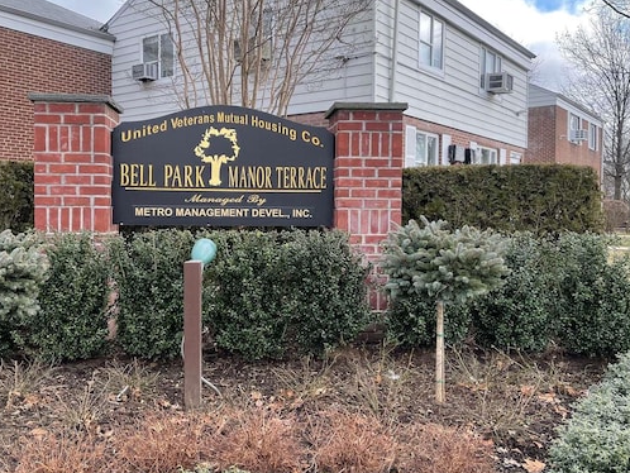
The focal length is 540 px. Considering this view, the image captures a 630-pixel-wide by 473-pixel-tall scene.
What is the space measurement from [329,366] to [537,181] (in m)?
2.72

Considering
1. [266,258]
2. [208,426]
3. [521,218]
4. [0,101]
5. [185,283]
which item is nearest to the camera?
[208,426]

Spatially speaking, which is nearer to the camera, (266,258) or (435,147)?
(266,258)

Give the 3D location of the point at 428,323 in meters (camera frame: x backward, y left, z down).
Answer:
(-3.76, -0.77, 0.59)

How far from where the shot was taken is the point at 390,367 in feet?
11.7

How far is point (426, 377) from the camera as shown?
3.41 m

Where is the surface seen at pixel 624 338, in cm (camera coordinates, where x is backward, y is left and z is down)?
(-373, -208, 68)

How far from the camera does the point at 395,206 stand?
4.23 meters

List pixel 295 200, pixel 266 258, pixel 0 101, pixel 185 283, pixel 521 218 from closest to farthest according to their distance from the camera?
pixel 185 283, pixel 266 258, pixel 295 200, pixel 521 218, pixel 0 101

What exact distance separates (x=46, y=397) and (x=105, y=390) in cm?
31

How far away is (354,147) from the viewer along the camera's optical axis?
13.6 feet

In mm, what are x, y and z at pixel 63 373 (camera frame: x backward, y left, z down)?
(-3339, 1560, 852)

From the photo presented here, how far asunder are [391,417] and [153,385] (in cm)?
141

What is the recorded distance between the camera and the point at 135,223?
401 cm

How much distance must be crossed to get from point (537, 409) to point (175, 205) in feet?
8.93

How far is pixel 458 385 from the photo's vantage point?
3277mm

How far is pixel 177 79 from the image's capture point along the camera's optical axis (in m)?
10.7

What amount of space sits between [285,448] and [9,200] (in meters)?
3.65

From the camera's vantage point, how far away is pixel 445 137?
1136 cm

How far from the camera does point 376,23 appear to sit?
908 cm

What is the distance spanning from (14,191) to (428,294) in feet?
11.9

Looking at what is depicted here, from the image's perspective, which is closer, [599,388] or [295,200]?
[599,388]

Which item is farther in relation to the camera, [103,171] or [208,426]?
[103,171]
